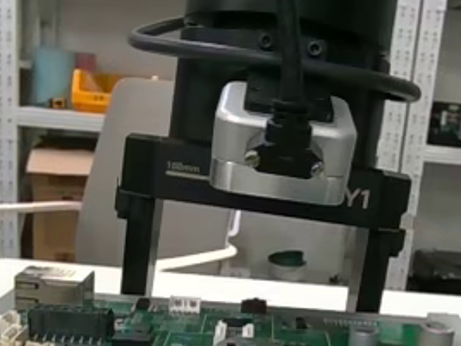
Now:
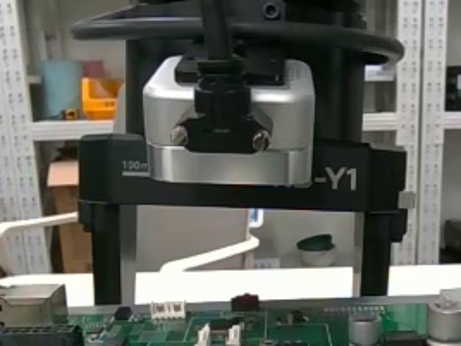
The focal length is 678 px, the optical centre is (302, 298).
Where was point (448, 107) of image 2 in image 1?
[429, 141]
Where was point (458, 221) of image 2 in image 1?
[428, 252]
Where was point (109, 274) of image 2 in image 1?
[138, 264]
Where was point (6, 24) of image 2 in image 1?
[3, 6]
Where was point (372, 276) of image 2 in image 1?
[369, 293]
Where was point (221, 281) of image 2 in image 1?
[201, 284]
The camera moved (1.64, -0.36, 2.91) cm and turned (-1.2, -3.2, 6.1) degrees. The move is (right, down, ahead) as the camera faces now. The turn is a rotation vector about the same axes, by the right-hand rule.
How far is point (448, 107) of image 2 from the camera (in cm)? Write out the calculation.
Same point in image 1: (429, 141)
Lens distortion: small
With the camera's turn undone = (429, 141) rotated by (1.2, 3.2, -6.1) degrees = (451, 109)
Disparity in x = 451 − 448 = 3 px, too small to triangulate
Estimated depth ≈ 234.3 cm
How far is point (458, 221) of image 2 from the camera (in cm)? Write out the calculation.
Same point in image 1: (428, 252)
Lens distortion: small
With the camera's turn undone = (428, 252) rotated by (1.2, 3.2, -6.1) degrees = (461, 222)
Disparity in x = 461 − 458 = 3 px, too small to triangulate
Estimated depth ≈ 273.2 cm
